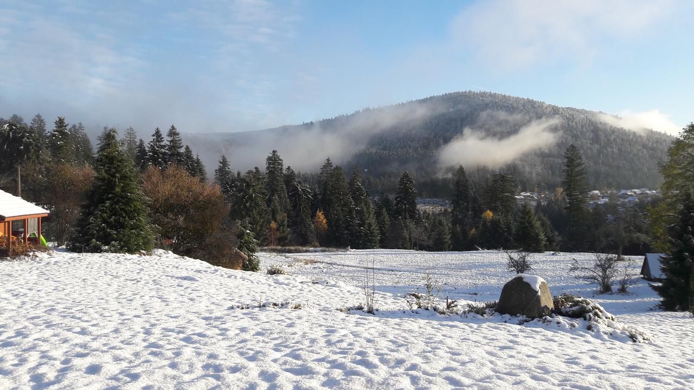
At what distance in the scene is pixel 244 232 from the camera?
25.5 metres

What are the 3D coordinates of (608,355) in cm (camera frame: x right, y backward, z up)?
(435, -612, -267)

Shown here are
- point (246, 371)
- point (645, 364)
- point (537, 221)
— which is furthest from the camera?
point (537, 221)

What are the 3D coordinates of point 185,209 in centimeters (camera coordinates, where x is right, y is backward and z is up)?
(-1107, -2516, -98)

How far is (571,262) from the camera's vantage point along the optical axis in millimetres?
28516

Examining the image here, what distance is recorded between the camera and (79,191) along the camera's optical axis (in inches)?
1200

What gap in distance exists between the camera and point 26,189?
3881cm

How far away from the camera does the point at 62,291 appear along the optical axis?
9.70 m

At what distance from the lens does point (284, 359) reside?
16.5ft

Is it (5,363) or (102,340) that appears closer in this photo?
(5,363)

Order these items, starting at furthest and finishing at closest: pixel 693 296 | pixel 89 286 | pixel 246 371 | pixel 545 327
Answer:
pixel 693 296 > pixel 89 286 > pixel 545 327 > pixel 246 371

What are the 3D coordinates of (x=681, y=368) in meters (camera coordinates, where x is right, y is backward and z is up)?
(5.19, -5.70, -2.68)

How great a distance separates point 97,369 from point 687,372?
26.8 ft

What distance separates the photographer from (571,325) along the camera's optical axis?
26.6 feet

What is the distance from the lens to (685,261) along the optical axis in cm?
1477

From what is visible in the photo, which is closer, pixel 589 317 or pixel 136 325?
pixel 136 325

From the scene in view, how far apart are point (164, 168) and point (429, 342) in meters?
50.1

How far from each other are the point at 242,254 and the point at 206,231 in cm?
288

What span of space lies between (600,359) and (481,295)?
41.5 ft

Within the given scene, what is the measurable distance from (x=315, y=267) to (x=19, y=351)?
955 inches

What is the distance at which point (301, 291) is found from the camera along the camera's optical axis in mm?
12070

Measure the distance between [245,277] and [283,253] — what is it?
26.7m

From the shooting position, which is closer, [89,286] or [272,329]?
[272,329]
